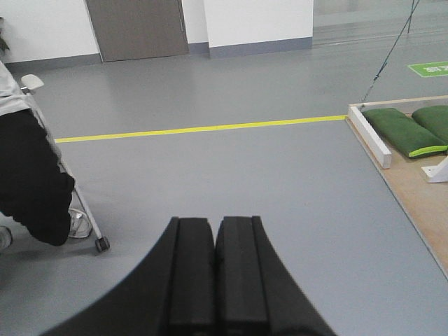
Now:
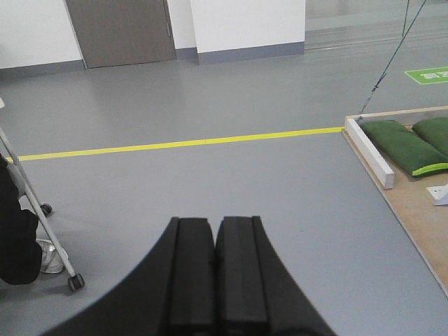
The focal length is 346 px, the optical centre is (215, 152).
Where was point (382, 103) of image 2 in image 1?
[385, 94]
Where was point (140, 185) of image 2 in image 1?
[156, 165]
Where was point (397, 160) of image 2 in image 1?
[395, 143]
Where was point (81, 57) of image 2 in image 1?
[98, 51]
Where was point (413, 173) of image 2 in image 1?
[409, 154]
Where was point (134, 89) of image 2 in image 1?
[148, 81]
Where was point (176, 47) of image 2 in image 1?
[189, 42]
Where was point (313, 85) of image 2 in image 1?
[319, 78]
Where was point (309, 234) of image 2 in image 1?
[311, 206]
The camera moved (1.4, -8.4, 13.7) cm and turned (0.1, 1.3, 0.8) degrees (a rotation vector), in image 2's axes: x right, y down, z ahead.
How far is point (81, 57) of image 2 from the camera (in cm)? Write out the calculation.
Same point in image 1: (98, 51)
Lens distortion: small
Corrected for the turn = (98, 51) rotated by (-0.1, -1.3, -0.8) degrees = (88, 53)
Parallax in x = 88 - 81 = 7 px, too small to triangulate
Depth by eye ≈ 346.7 cm
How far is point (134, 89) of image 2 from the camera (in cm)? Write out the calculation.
Same point in image 1: (148, 81)
Lens distortion: small
Corrected for the turn = (148, 81) rotated by (-0.1, -1.3, -0.8) degrees = (139, 82)
Parallax in y = 82 - 89 = -7 px, too small to triangulate
Depth by eye ≈ 287.3 cm
